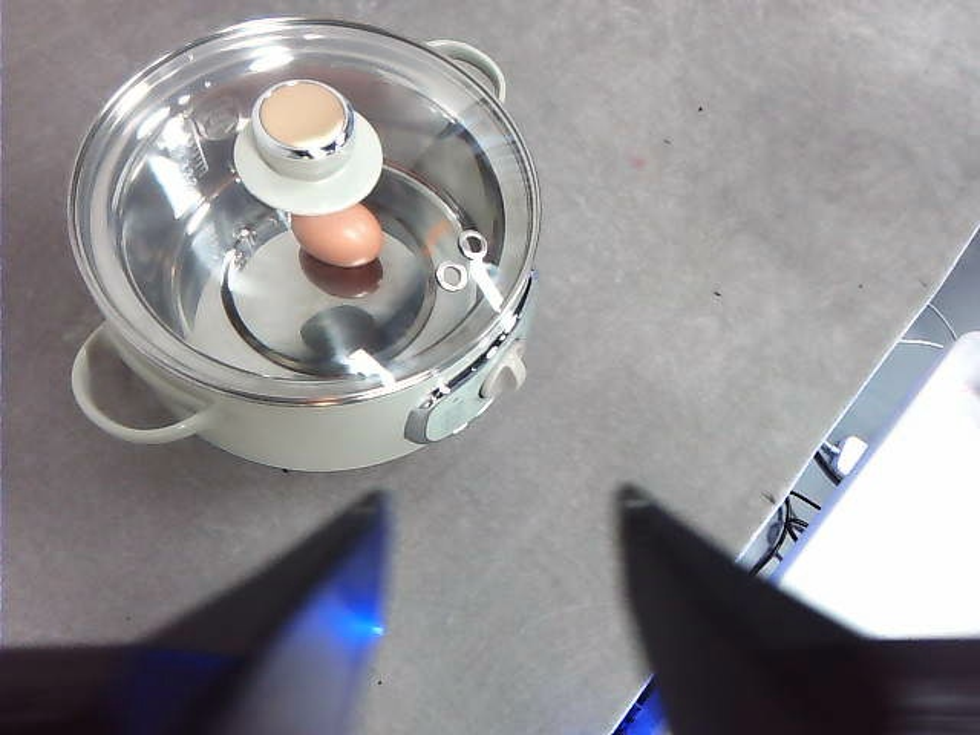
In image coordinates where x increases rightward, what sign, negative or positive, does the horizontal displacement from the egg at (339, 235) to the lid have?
Negative.
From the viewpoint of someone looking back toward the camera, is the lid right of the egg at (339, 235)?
Yes.
